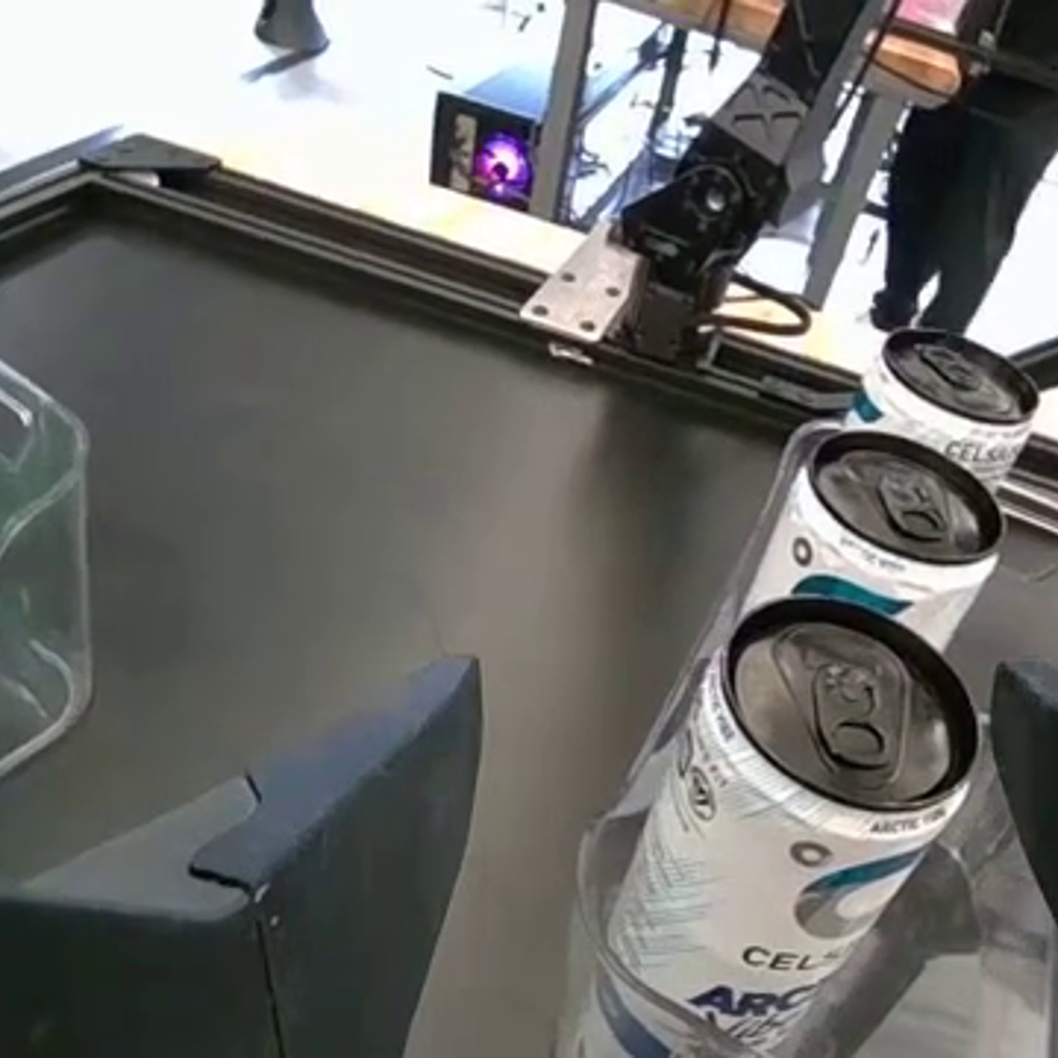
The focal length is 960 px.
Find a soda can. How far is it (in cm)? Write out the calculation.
Pixel: (891, 524)
Opposite edges: (785, 507), (980, 589)
Span in the image = sqrt((980 - 785)^2 + (589 - 507)^2) = 212 px
Physical span ≈ 5.4 cm
Depth = focal length * physical span / span in the image = 960 * 5.4 / 212 = 24.5 cm
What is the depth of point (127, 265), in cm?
54.5
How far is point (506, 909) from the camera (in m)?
0.308
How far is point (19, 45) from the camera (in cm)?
270.8
